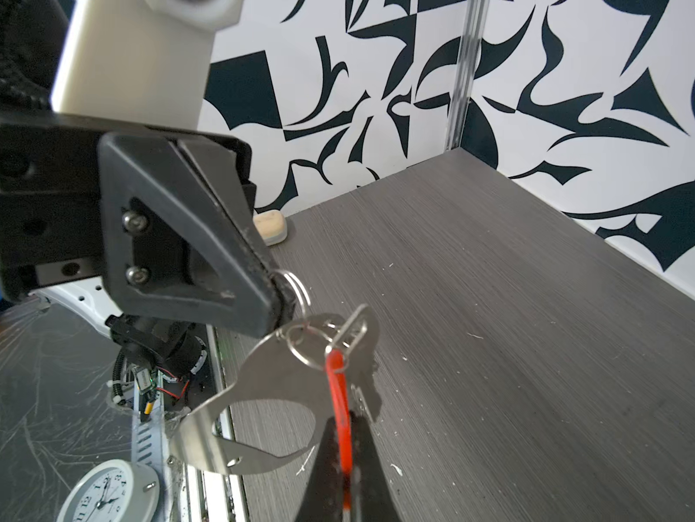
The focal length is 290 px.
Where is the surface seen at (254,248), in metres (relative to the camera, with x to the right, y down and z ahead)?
(-0.032, -0.004, 0.098)

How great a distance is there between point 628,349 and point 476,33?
2.181 feet

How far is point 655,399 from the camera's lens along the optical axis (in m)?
0.378

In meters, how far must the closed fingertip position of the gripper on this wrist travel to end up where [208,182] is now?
0.094

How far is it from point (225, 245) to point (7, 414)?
625 millimetres

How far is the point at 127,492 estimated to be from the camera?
313 millimetres

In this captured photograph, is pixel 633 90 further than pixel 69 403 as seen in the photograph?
Yes

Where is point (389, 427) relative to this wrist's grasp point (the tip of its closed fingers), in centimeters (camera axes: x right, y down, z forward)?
(5.7, 15.4, 28.9)

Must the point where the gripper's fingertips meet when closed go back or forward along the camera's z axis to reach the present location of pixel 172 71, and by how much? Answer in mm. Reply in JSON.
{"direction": "forward", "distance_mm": 22}

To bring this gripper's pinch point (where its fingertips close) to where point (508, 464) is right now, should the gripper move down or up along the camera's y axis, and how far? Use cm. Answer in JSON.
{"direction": "down", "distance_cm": 17.7}

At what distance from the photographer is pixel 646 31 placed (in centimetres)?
43.9

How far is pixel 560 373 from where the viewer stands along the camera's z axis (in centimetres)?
40.8

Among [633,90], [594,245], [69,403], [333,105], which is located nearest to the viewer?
[69,403]

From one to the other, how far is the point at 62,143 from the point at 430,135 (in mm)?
846

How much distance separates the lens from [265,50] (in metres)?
0.535

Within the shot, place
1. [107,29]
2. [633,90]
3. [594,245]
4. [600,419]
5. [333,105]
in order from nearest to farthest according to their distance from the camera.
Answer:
[107,29] < [600,419] < [633,90] < [594,245] < [333,105]

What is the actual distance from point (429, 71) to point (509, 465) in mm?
745

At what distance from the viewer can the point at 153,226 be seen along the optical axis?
0.108 metres

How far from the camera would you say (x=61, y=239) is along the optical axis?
107 millimetres

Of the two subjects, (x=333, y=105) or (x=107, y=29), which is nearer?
(x=107, y=29)

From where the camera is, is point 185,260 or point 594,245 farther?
point 594,245

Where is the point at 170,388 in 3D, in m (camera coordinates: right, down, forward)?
(-0.256, 0.172, 0.417)

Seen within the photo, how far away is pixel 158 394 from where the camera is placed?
41.1cm

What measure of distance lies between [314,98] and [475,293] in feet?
1.618

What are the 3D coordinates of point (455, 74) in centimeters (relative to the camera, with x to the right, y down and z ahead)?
(27.1, -44.1, 74.0)

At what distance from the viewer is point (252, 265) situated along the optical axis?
0.303 feet

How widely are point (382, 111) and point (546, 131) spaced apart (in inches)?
14.09
